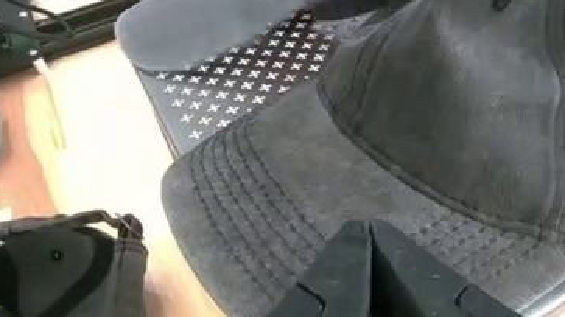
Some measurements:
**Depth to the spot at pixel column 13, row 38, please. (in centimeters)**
Its depth is about 60.1 centimeters.

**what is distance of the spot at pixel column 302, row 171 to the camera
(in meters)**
0.190 meters, roughly.

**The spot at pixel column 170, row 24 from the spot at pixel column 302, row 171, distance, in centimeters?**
I'd say 15.7 centimeters.

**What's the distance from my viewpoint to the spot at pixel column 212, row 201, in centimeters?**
It's about 18.9 centimeters away.

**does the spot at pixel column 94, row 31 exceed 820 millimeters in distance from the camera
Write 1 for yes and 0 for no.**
0

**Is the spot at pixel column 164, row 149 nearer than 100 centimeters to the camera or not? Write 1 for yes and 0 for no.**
1

